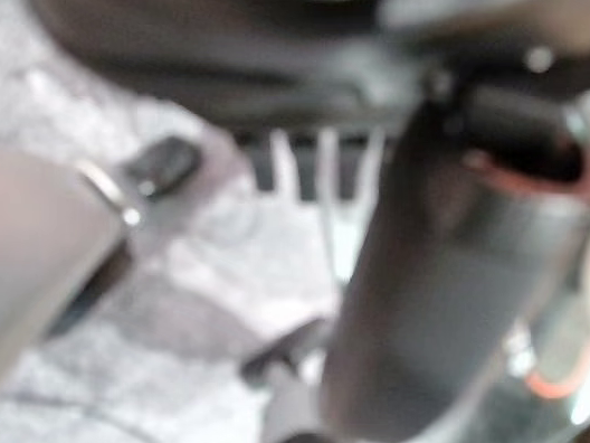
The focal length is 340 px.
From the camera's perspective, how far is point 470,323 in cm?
6.2

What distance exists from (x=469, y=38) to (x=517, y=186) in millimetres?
23

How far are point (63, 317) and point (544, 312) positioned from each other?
37.9 cm

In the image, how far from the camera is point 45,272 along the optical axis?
15.5 cm

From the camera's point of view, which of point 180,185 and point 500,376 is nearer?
point 500,376

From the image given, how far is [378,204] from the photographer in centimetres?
7.0

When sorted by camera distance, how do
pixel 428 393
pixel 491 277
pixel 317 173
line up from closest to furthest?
pixel 491 277
pixel 428 393
pixel 317 173

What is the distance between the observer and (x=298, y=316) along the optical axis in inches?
22.68

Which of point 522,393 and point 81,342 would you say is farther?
point 81,342

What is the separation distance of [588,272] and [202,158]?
20.02 inches

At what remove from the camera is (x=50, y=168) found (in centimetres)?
21.5

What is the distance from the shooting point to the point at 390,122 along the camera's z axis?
0.073 m

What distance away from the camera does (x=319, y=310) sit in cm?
58.5

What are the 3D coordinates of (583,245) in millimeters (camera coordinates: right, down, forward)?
(270, 22, 288)

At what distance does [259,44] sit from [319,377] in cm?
9.3

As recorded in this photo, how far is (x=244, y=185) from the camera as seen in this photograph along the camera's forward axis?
0.555 metres

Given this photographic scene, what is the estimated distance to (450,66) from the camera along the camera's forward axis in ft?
0.174

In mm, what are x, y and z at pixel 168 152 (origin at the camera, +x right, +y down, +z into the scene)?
(-183, -100, 523)

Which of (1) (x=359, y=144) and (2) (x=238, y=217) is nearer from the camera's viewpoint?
(1) (x=359, y=144)

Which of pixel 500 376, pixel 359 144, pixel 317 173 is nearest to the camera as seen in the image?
pixel 359 144

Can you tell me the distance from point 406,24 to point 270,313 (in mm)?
553

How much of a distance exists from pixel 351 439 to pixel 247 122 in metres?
0.093

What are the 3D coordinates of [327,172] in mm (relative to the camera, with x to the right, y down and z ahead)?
(14, -21, 146)
